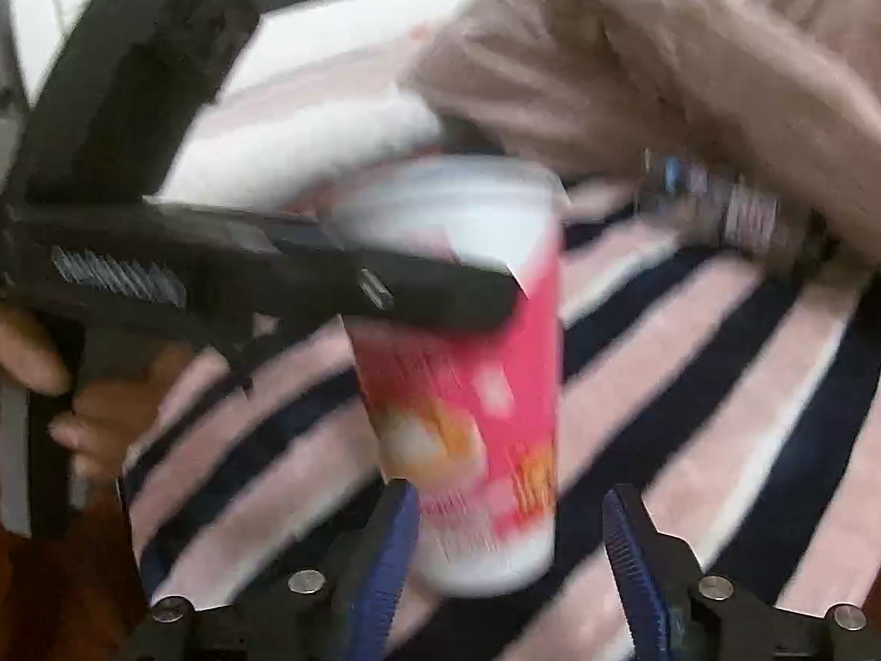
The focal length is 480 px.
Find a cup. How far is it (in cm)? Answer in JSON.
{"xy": [459, 412], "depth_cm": 12.5}
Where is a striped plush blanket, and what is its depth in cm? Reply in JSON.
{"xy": [825, 444], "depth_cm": 18.2}
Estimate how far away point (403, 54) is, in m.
0.645
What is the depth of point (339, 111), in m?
0.398
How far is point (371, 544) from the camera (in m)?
0.091
